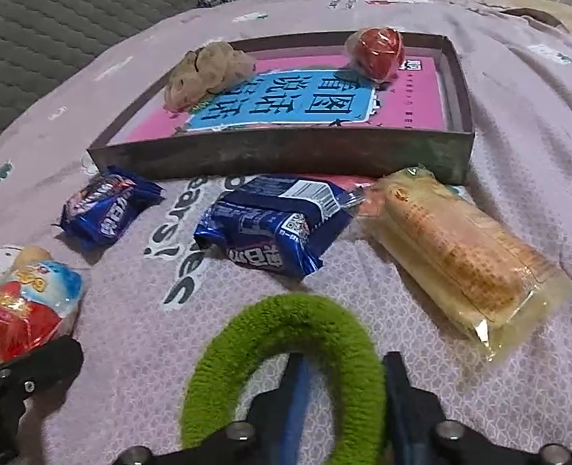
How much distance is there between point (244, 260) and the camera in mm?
169

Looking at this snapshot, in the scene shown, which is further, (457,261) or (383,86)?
(383,86)

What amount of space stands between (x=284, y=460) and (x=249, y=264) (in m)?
0.11

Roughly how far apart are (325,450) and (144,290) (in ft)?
0.40

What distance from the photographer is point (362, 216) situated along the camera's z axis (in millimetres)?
174

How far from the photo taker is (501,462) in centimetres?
5.3

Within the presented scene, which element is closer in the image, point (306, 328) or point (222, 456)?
point (222, 456)

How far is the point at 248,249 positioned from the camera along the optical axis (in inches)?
6.44

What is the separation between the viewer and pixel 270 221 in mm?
153

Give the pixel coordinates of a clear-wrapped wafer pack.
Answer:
(459, 257)

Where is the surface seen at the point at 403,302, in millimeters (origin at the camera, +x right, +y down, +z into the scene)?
(48, 28, 135)

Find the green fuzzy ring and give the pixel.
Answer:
(361, 402)

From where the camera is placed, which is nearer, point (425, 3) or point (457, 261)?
point (457, 261)

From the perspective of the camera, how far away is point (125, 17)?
0.80 metres

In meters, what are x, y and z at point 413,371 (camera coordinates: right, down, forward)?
(0.045, 0.050, 0.113)

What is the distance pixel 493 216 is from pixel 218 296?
147 millimetres

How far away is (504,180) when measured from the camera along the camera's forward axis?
18.2cm

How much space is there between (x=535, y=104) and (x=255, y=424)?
1.075 ft

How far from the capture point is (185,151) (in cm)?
24.4
